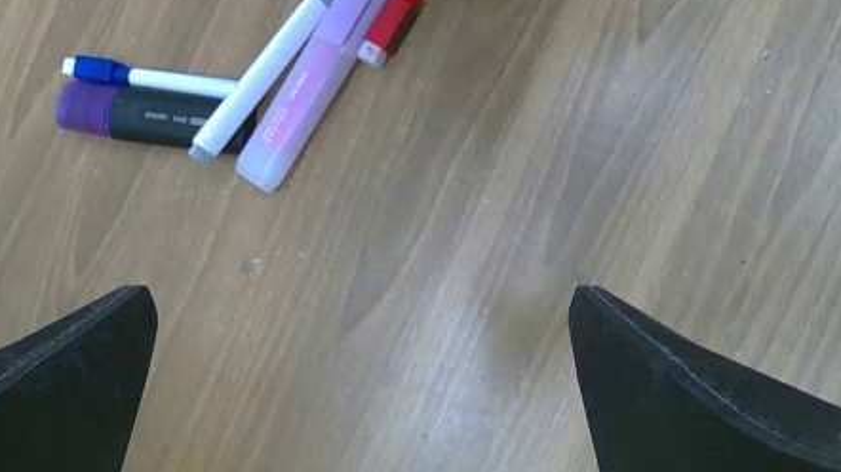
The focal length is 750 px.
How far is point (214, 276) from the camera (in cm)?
35.8
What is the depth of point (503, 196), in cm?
31.8
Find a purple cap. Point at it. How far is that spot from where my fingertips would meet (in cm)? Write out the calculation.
Where the fingertips would meet: at (359, 303), depth ≈ 14.9 cm
Purple cap: at (84, 103), depth ≈ 37.2 cm
Ahead = object depth - fingertip depth = 37.2 - 14.9 = 22.3 cm
Right of the fingertips ≈ -14.7 cm
Down from the fingertips ≈ -7.1 cm
Total distance = √(ahead² + right² + down²) = √(22.3² + (-14.7)² + (-7.1)²) = 27.6 cm
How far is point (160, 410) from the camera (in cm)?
36.0
